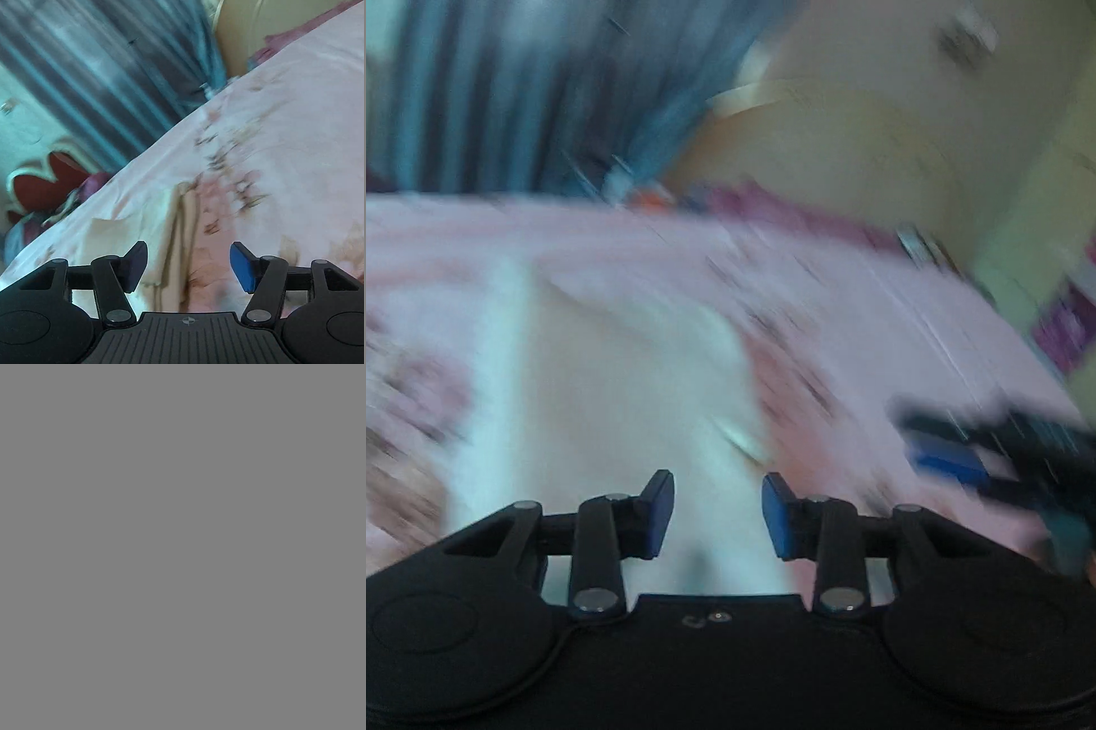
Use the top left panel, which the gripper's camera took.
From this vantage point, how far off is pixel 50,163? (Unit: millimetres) 1831
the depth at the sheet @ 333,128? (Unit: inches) 9.4
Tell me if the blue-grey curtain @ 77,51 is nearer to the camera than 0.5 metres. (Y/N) N
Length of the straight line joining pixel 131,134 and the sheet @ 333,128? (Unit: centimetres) 157.3
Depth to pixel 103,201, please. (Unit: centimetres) 56.4
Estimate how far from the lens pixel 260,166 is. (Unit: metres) 0.291
